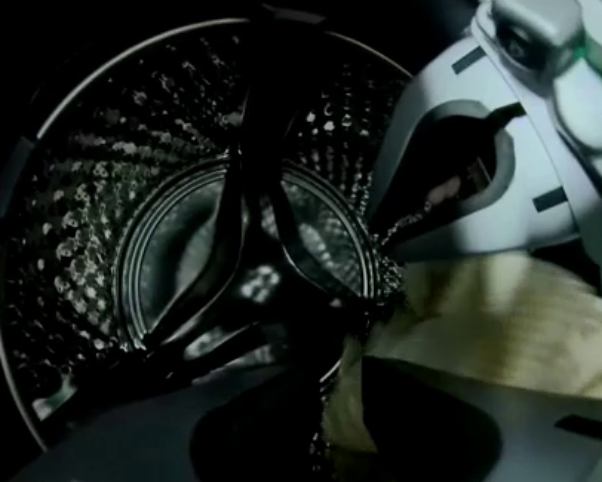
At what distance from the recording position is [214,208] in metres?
0.429

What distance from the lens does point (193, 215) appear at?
42.4 centimetres

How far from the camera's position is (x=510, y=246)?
66 mm

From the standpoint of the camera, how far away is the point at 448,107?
75mm

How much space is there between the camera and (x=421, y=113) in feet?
0.284

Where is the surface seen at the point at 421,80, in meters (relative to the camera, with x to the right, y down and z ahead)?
(0.054, -0.077, 0.083)

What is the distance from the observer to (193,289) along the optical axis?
40.9 centimetres

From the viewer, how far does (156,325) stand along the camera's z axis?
37.7cm

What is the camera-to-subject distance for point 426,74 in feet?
0.260

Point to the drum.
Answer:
(70,252)

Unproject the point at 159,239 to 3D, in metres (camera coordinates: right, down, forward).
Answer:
(-0.276, -0.004, 0.409)
